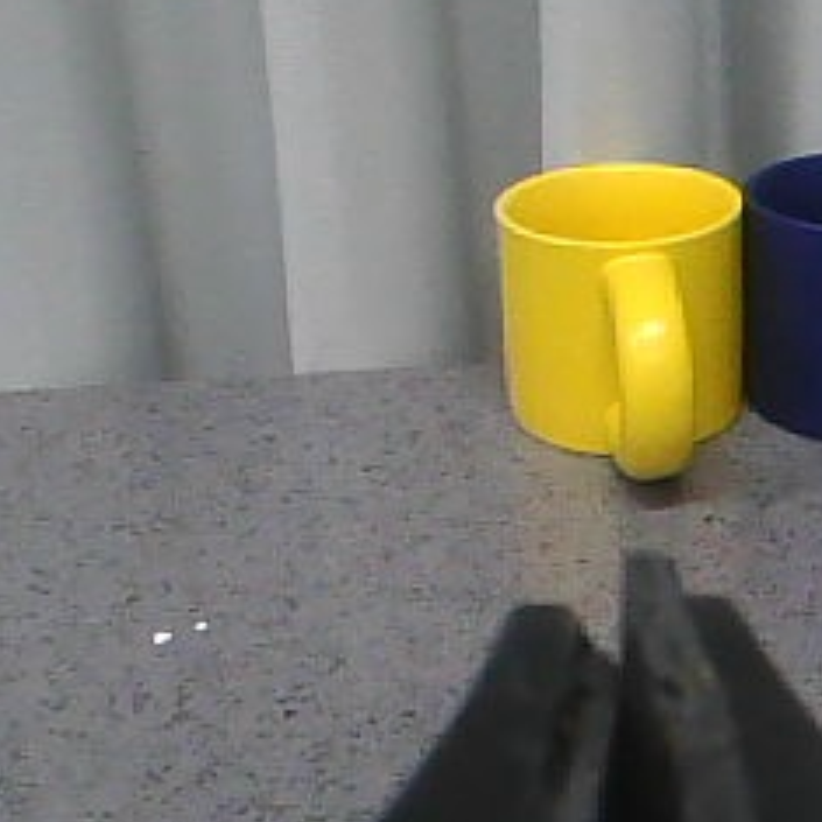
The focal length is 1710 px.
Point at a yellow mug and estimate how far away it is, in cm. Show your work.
Position in the image: (620, 253)
Endpoints: (505, 321), (739, 321)
Span in the image = 739 - 505 = 234 px
Physical span: about 8.3 cm
Depth = focal length * physical span / span in the image = 1710 * 8.3 / 234 = 60.7 cm
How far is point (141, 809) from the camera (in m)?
0.437
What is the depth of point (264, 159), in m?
0.669
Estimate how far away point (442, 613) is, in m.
0.514
